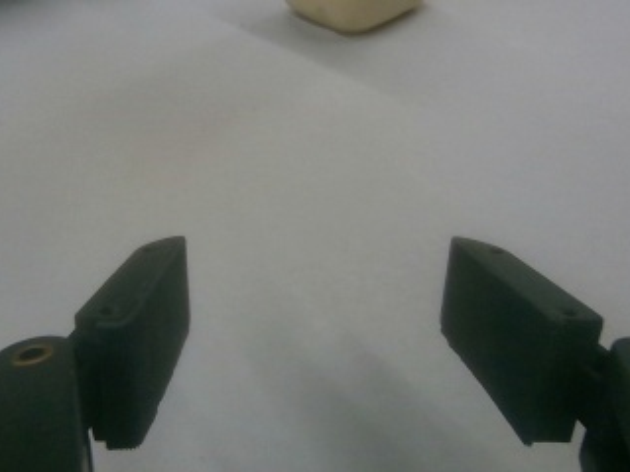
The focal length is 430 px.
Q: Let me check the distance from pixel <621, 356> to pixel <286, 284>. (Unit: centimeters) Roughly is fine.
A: 11
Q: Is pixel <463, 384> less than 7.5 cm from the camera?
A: No
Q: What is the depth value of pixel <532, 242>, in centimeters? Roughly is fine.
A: 17
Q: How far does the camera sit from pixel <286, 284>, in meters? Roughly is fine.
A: 0.16
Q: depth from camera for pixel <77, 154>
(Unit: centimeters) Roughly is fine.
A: 22
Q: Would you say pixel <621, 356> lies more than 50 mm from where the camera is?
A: Yes
